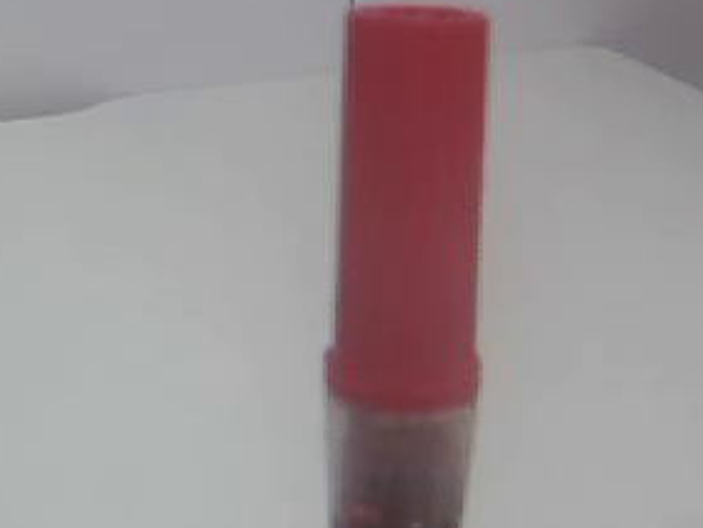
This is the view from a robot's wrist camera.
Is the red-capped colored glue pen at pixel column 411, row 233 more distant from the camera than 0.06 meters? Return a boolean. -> True
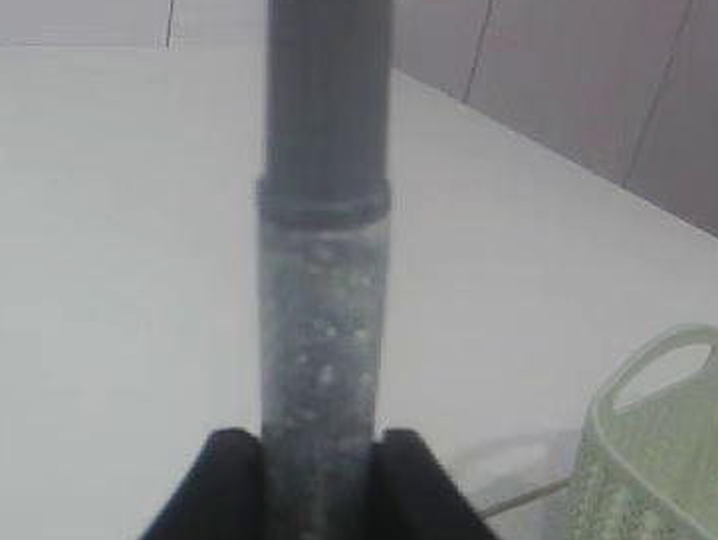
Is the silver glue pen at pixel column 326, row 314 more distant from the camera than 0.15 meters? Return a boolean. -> False
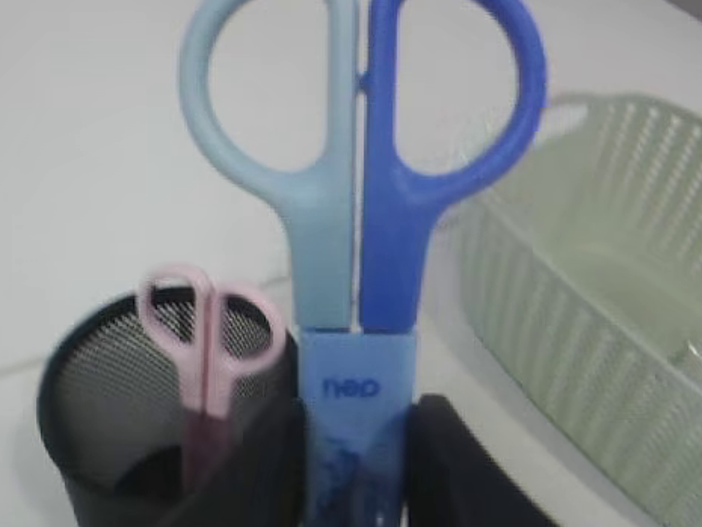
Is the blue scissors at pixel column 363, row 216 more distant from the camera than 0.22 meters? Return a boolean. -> False
